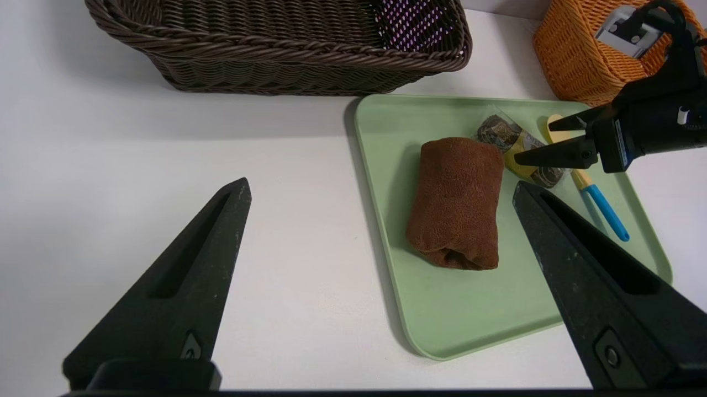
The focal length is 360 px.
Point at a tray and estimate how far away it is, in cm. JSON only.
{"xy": [467, 309], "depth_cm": 33.5}
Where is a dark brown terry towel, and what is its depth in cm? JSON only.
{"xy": [453, 230], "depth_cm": 29.7}
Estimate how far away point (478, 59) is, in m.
0.48
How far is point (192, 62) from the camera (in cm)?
26.2
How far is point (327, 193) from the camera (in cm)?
33.2
